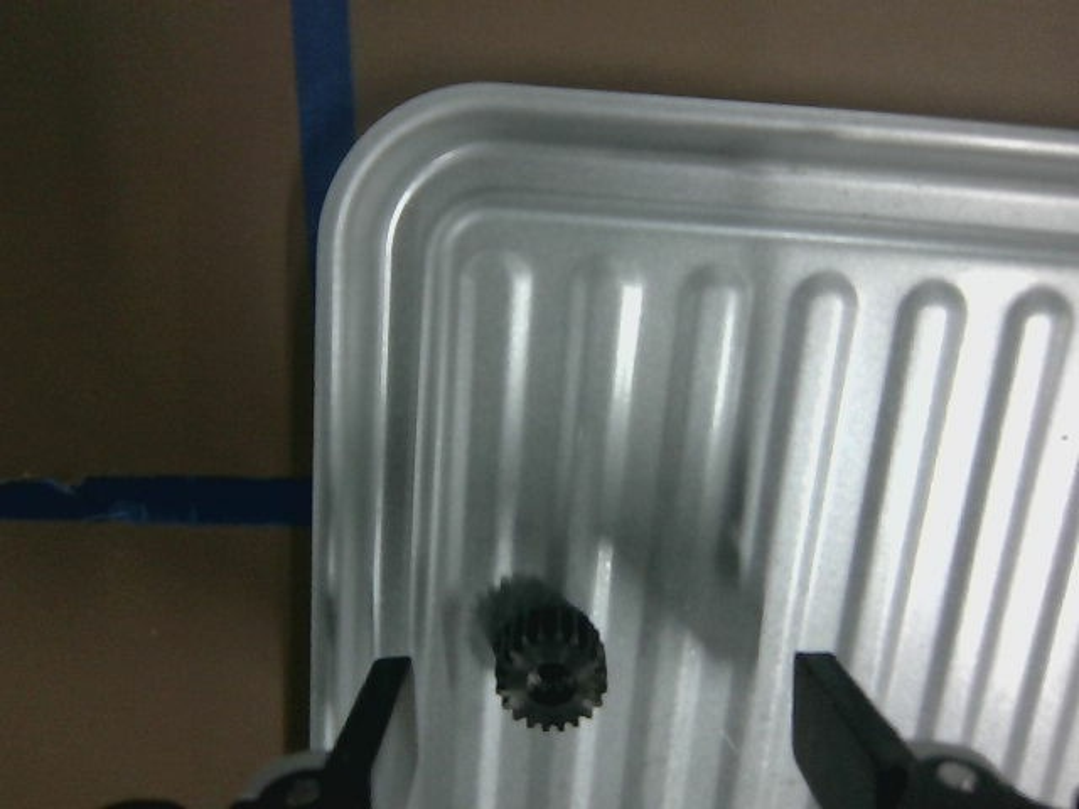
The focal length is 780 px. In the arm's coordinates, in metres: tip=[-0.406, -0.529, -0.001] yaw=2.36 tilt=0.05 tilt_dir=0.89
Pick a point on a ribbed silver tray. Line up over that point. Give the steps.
Ribbed silver tray: at (720, 369)
Going straight down, the gripper lands at: (600, 686)
Gap right in the picture ≈ 0.023 m
Gap up in the picture ≈ 0.065 m
Picture right, in the arm's axes = (cos(yaw), sin(yaw)) = (cos(2.36), sin(2.36)) = (-0.710, 0.704)
Picture up, in the arm's axes = (-sin(yaw), cos(yaw)) = (-0.704, -0.710)
Move = gap right × picture right + gap up × picture up = 0.023 × (-0.710, 0.704) + 0.065 × (-0.704, -0.710) = (-0.062, -0.030) m
New position = tip + move = (-0.406, -0.529) + (-0.062, -0.030) = (-0.468, -0.559) m
Distance to move = √((-0.062)² + (-0.030)²) = 0.069 m
Lined up before the move (within 0.02 m)? 0.069 ≥ 0.02, so no
